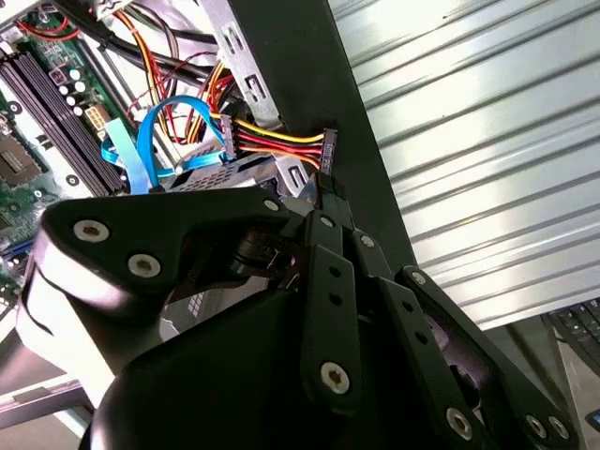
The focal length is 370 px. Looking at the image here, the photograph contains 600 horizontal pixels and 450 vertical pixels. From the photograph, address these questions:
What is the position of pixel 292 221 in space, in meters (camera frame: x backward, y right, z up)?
(-0.122, -0.002, 0.000)

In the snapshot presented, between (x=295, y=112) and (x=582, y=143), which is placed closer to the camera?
(x=295, y=112)

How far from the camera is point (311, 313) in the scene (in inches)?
3.00

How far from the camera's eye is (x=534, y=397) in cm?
9.0

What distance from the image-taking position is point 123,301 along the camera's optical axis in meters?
0.067

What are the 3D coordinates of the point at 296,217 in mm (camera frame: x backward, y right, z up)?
(-126, -1, 2)

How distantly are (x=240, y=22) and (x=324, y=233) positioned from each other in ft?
0.312

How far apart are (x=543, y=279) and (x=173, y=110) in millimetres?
450

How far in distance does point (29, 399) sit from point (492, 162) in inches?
17.52

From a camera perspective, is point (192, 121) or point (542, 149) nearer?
point (192, 121)

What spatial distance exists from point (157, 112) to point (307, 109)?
0.070 m

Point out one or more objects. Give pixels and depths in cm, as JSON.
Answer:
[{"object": "black power connector", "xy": [328, 153], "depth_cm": 16.1}]

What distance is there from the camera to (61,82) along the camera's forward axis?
29.8cm

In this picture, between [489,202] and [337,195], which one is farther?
[489,202]

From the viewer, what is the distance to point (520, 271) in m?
0.430

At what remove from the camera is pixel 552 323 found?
1.844ft

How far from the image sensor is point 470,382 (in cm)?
10.0

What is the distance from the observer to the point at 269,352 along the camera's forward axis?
0.240ft
